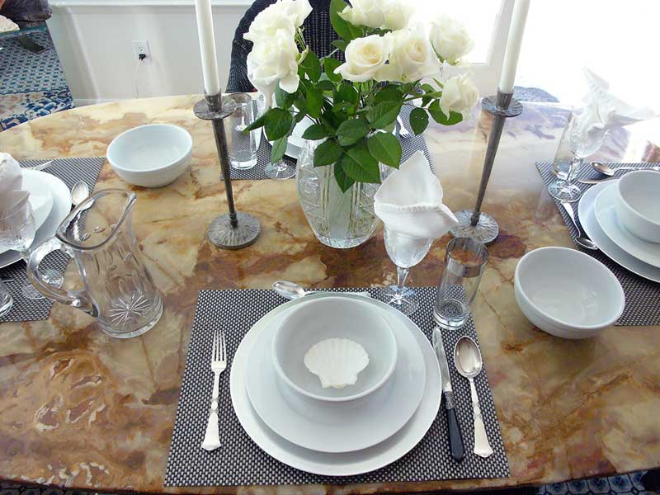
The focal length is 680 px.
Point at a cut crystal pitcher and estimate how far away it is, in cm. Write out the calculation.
Location: (103, 265)
Edges: (80, 204), (131, 336)
Size in pixels = √((131 − 80)² + (336 − 204)²) = 142 px
True size ≈ 21.5 cm
Distance = focal length × true size ÷ size in pixels = 680 × 21.5 ÷ 142 = 103.0 cm
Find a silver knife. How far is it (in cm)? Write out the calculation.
Location: (448, 398)
Edges: (436, 327), (459, 460)
Size in pixels = √((459 − 436)² + (460 − 327)²) = 135 px
True size ≈ 19.1 cm
Distance = focal length × true size ÷ size in pixels = 680 × 19.1 ÷ 135 = 96.2 cm
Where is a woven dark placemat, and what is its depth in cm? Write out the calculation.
Location: (271, 470)
Edges: (180, 396), (499, 431)
Size in pixels = √((499 − 180)² + (431 − 396)²) = 321 px
True size ≈ 44.4 cm
Distance = focal length × true size ÷ size in pixels = 680 × 44.4 ÷ 321 = 94.1 cm
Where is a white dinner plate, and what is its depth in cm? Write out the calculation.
Location: (329, 459)
Edges: (232, 403), (435, 417)
Size in pixels = √((435 − 232)² + (417 − 403)²) = 203 px
True size ≈ 27.6 cm
Distance = focal length × true size ÷ size in pixels = 680 × 27.6 ÷ 203 = 92.5 cm
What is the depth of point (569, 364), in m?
1.05
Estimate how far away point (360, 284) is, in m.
1.18
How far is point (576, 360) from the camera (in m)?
1.06
